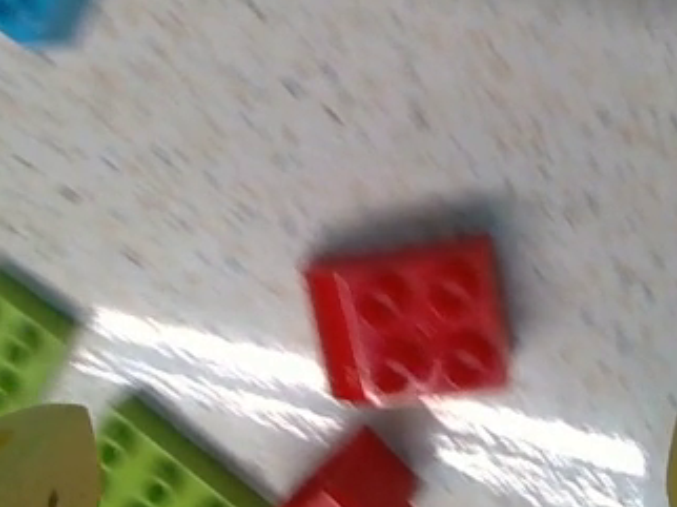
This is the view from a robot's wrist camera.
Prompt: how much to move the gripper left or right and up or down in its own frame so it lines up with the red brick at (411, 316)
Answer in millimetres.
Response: right 8; down 44

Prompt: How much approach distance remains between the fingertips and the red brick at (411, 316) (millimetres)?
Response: 78

